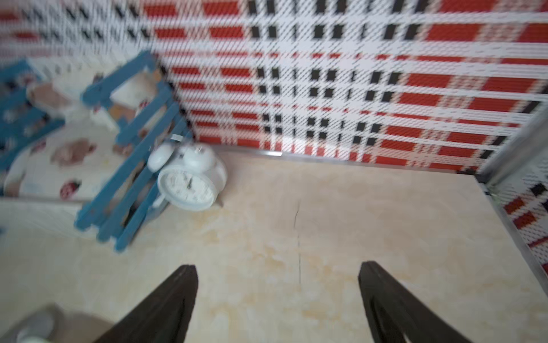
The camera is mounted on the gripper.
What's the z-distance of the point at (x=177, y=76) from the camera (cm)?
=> The z-distance from the camera to the point at (x=177, y=76) is 42.8 centimetres.
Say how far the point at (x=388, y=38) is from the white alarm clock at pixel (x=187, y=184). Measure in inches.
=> Taking depth into account, the point at (x=388, y=38) and the white alarm clock at pixel (x=187, y=184) are 16.1 inches apart.
